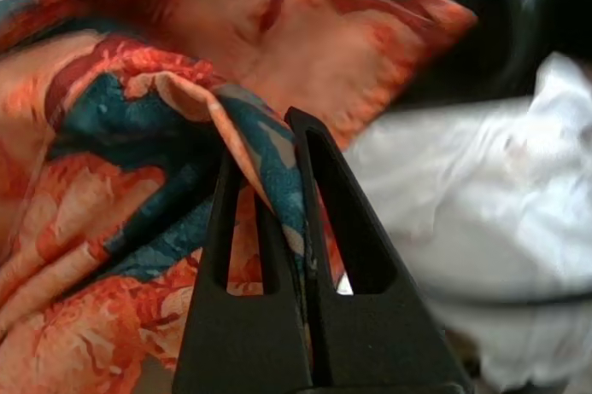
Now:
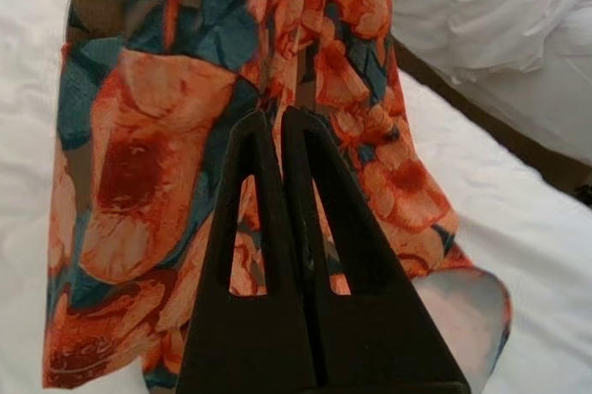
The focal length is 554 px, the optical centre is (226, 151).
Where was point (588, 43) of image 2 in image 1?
[473, 219]
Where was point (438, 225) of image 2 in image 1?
out of view
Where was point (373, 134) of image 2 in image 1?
hidden
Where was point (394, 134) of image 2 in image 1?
hidden
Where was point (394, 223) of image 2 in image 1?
hidden
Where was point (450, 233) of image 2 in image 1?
out of view
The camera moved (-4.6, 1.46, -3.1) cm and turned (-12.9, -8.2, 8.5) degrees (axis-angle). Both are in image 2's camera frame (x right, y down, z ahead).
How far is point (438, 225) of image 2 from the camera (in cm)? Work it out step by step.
Same point in image 1: out of view, so can't triangulate
Estimated depth ≈ 52.2 cm
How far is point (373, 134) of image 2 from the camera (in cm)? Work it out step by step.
Same point in image 1: hidden, so can't triangulate
Estimated depth ≈ 52.3 cm
